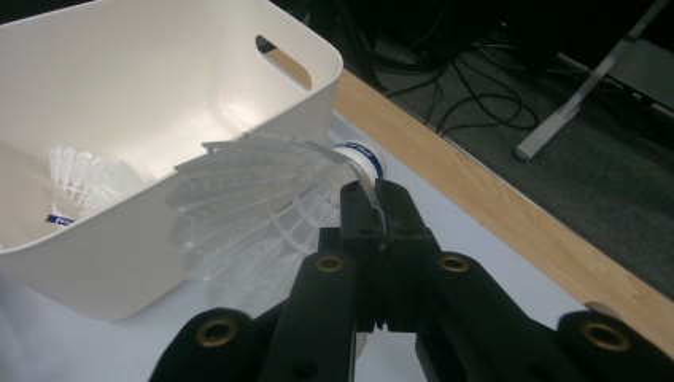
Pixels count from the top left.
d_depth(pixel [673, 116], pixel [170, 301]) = 52.1 inches
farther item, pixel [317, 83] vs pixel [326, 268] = pixel [317, 83]
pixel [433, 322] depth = 2.7 inches
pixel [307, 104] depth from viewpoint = 9.5 inches
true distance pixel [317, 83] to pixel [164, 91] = 6.6 inches
